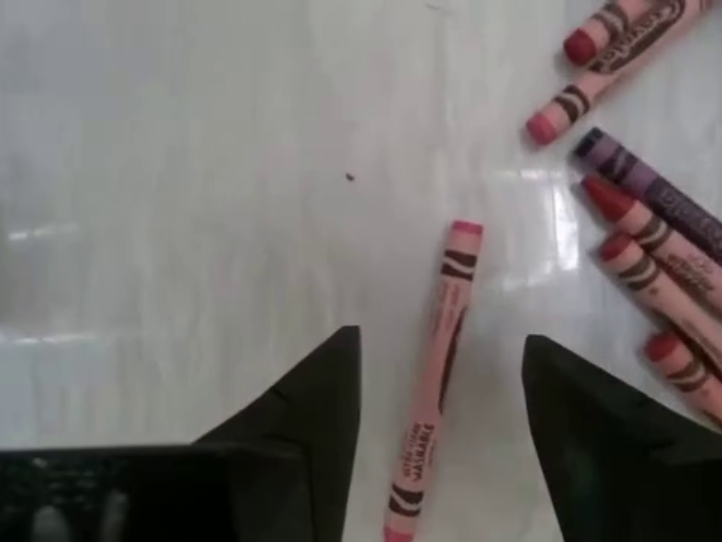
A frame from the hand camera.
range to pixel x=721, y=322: 12 centimetres
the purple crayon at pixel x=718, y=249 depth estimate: 11 centimetres
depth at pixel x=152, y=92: 13 centimetres
